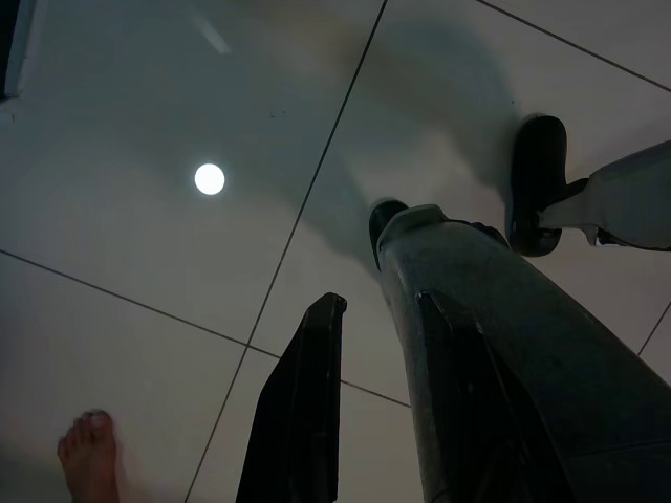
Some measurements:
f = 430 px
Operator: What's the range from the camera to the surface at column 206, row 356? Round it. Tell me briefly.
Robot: Depth: 65 cm.
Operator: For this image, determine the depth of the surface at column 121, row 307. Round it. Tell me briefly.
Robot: Close to 63 cm.
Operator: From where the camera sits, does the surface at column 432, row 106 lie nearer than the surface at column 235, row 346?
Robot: Yes.
